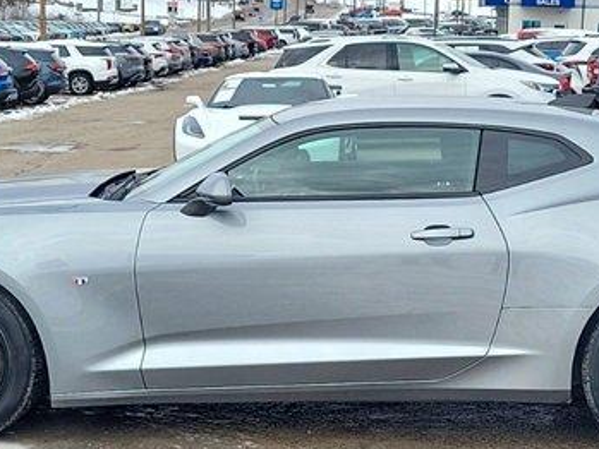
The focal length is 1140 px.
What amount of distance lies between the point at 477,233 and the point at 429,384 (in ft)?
2.15

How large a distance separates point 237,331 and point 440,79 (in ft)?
44.5

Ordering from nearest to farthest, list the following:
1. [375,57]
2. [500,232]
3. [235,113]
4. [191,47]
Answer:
[500,232] → [235,113] → [375,57] → [191,47]

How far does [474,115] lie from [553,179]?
0.45m

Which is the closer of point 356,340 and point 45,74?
point 356,340

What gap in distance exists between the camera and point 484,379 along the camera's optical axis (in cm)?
463

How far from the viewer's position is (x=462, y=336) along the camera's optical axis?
15.1ft

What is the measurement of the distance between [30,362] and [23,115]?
2122 cm

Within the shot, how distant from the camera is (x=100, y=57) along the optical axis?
111 ft

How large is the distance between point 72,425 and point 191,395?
0.72 m

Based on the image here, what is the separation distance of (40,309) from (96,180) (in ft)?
3.21

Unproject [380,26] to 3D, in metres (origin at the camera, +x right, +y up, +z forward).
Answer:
(5.22, 12.81, 73.49)

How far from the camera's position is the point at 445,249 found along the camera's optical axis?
455 cm

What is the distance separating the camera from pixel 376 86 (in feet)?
57.7

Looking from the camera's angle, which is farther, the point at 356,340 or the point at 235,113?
the point at 235,113

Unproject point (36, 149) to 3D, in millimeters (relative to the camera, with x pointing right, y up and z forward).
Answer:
(-4020, 1144, 17719)

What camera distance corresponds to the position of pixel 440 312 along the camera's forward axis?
457 cm

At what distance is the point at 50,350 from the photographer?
473cm

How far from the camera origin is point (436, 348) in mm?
4598

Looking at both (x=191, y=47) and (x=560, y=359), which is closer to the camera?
(x=560, y=359)

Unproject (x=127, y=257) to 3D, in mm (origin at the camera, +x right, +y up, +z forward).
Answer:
(-696, -136, 4672)

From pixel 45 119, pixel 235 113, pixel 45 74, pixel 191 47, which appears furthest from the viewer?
pixel 191 47

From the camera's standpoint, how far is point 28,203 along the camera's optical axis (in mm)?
5008
